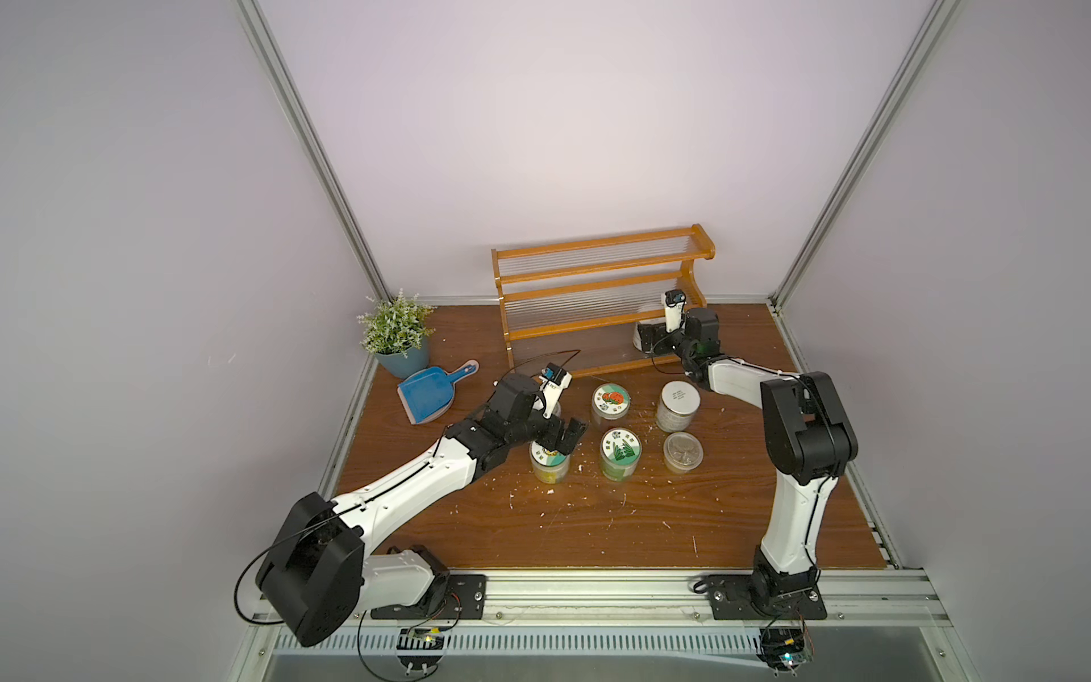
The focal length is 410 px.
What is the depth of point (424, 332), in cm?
99.2
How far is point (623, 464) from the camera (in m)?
0.83
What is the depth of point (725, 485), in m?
0.88
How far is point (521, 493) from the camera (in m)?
0.88
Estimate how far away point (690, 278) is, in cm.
103.8
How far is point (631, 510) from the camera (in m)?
0.85
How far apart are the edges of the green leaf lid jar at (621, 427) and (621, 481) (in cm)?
11.2
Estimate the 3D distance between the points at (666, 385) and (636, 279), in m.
0.34
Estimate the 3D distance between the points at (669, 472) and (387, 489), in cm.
61.1
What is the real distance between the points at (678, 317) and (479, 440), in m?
0.52
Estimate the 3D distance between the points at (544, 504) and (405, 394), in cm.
44.5
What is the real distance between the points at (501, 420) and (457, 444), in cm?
7.8
